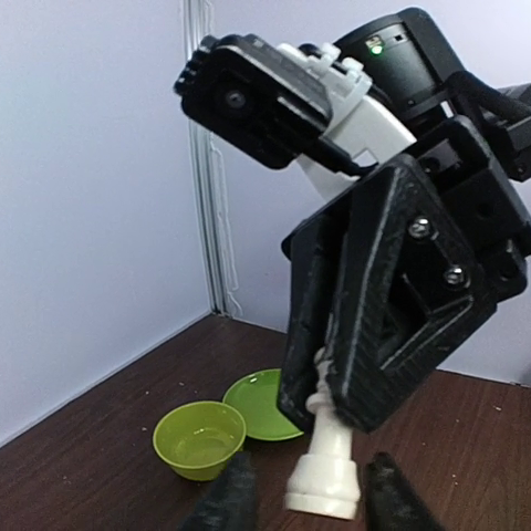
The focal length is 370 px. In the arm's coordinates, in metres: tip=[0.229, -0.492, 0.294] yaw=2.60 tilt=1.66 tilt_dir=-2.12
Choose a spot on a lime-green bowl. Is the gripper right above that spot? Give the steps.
Lime-green bowl: at (198, 436)
Where the gripper would land: (311, 469)
Gap right in the image ≈ -0.154 m
Gap up in the image ≈ 0.274 m
Image right, in the arm's axes = (cos(yaw), sin(yaw)) = (cos(2.60), sin(2.60)) = (-0.857, 0.516)
Image up, in the arm's axes = (-sin(yaw), cos(yaw)) = (-0.516, -0.857)
Move = gap right * image right + gap up * image up = -0.154 * (-0.857, 0.516) + 0.274 * (-0.516, -0.857) = (-0.009, -0.314) m
Target = tip + move = (0.229, -0.492) + (-0.009, -0.314) = (0.220, -0.806) m
Distance to move = sqrt((-0.009)^2 + (-0.314)^2) = 0.314 m
Lined up (within 0.02 m)? 0.314 >= 0.02, so no
